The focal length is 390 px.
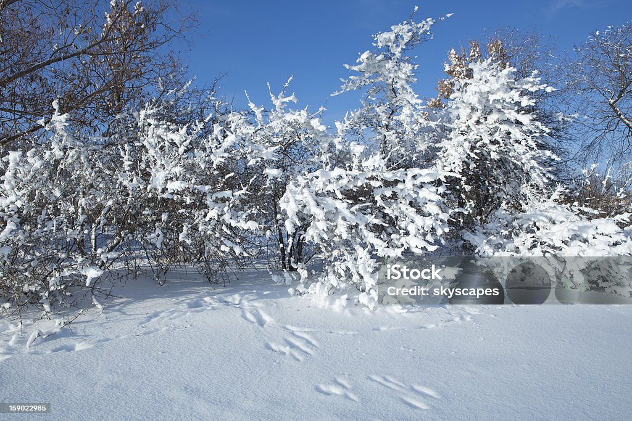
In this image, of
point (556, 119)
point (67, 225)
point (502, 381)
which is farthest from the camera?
point (556, 119)

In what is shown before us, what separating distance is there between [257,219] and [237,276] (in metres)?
1.24

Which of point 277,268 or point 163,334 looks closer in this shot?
point 163,334

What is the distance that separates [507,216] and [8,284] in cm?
658

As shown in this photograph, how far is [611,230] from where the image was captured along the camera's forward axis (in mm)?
5301

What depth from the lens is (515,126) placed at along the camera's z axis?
260 inches

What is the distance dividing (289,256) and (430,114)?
4312 mm

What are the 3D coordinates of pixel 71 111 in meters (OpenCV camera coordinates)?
(-3.54, -1.44, 5.68)

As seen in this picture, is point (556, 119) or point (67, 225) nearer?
point (67, 225)

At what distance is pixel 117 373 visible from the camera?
2902 mm

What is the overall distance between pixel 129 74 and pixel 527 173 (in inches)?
269

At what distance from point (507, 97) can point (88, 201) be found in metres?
6.41

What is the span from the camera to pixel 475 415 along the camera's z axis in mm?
2500

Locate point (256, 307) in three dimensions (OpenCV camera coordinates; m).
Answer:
(-0.68, 1.10, 4.46)

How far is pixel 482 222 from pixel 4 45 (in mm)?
7657

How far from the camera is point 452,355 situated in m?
3.47

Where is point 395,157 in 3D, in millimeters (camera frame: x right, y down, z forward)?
(1363, -905, 6684)

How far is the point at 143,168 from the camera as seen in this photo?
5.11 metres

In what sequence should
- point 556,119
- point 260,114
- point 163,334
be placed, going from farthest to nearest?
point 556,119 > point 260,114 > point 163,334

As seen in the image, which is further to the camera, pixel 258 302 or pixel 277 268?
pixel 277 268

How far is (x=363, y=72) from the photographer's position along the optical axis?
7559 millimetres

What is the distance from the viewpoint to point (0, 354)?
311 cm

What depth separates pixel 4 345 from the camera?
3252 mm
